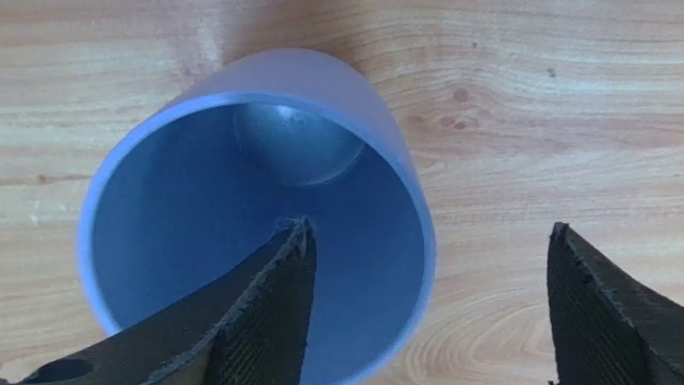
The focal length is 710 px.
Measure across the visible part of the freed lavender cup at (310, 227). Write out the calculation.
Actual size ≈ 7.3 cm
Opposite edges: (109, 153), (433, 273)
Apparent size = √((433 − 109)² + (273 − 153)²) = 346 px
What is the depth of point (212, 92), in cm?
14.8
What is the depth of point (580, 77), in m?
0.261
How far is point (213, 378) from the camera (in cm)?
8.0
